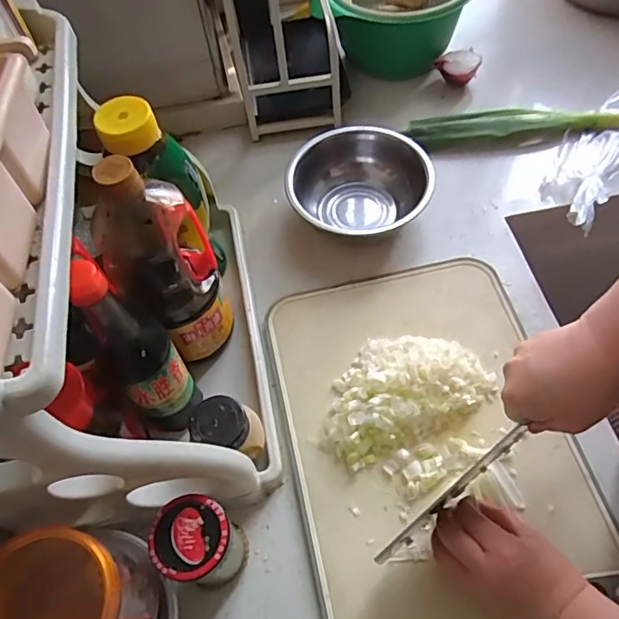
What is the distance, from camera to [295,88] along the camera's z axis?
0.75 meters

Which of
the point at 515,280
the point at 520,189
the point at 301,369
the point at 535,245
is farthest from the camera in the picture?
the point at 535,245

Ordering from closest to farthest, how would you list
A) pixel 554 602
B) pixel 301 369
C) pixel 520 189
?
1. pixel 554 602
2. pixel 301 369
3. pixel 520 189

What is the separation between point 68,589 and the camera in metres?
0.38

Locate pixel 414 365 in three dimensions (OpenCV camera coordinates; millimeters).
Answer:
(111, 60, 560)

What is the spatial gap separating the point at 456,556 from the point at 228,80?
0.72 m

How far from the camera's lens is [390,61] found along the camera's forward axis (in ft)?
3.15

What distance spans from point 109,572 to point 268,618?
178mm

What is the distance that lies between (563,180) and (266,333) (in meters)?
0.45

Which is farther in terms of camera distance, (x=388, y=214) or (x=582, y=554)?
(x=388, y=214)

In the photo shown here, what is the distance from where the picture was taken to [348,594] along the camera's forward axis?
0.47 meters

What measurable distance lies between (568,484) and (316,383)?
271 mm

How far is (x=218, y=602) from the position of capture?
477mm

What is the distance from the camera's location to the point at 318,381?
1.924ft

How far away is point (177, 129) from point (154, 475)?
57.9 cm

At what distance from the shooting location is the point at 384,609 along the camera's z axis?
0.46m

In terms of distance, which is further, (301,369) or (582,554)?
(301,369)

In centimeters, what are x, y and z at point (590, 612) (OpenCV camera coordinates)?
(21.3, 22.9, 39.1)

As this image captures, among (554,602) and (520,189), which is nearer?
(554,602)

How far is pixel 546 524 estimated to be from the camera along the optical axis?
495 millimetres

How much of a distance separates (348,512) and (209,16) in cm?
65.9

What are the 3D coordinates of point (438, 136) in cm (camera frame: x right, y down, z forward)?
(18.4, -24.7, 76.5)

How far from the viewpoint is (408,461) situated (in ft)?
1.74
